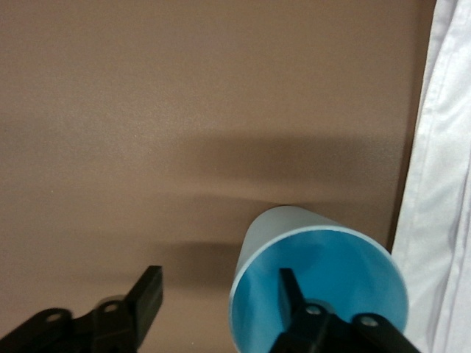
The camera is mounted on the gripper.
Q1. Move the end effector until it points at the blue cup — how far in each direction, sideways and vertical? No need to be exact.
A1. right: 7cm; up: 1cm

